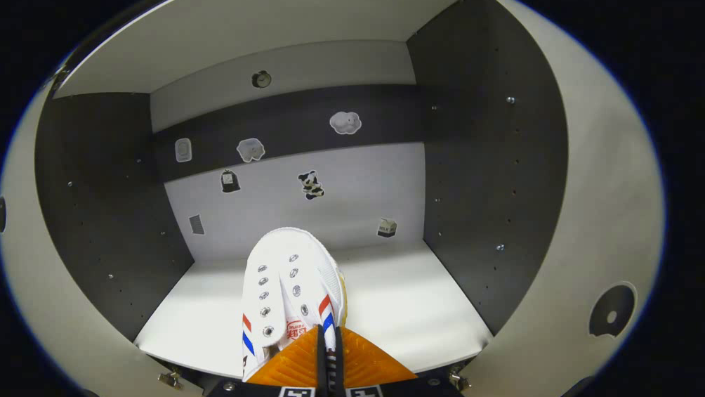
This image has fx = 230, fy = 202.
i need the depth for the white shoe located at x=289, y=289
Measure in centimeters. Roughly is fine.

14 centimeters

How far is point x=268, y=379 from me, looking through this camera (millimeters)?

60 millimeters

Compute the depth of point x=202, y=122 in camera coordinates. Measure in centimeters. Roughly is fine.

31 centimeters

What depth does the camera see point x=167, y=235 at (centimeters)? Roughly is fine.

32 centimeters

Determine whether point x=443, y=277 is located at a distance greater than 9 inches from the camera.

Yes

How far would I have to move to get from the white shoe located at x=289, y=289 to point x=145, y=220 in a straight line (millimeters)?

338 millimeters

